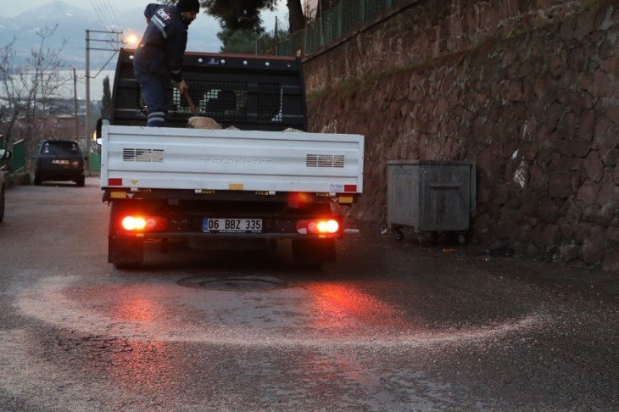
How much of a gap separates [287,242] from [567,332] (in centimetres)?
650

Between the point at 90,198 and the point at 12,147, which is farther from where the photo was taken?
the point at 12,147

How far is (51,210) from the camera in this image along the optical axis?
1745 cm

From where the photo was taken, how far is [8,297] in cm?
705

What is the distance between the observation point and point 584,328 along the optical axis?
6015mm

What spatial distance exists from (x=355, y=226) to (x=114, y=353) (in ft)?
35.4

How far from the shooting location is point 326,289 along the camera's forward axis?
775 centimetres

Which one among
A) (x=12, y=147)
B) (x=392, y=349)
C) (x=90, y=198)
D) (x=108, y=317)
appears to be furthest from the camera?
(x=12, y=147)

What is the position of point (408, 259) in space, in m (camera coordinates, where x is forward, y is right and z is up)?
(10.23, 1.22, -0.66)

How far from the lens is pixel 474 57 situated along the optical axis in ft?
42.7

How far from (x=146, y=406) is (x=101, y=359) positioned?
1.03 metres

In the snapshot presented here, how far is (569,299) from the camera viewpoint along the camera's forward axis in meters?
7.30

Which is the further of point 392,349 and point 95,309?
point 95,309

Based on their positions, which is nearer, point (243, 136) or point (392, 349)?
point (392, 349)

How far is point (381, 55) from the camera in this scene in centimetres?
1803

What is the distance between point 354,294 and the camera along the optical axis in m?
7.48

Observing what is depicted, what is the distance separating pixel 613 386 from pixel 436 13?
1134cm

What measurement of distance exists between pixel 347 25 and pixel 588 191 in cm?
1276

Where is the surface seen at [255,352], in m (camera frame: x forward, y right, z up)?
(5.12, -0.33, -0.90)

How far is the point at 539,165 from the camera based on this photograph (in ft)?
35.0

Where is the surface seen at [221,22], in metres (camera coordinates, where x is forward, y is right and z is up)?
(29.56, -3.11, 6.51)

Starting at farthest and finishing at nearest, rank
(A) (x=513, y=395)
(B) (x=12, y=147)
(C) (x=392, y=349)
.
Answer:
(B) (x=12, y=147) → (C) (x=392, y=349) → (A) (x=513, y=395)

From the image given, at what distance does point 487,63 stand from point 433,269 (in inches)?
174
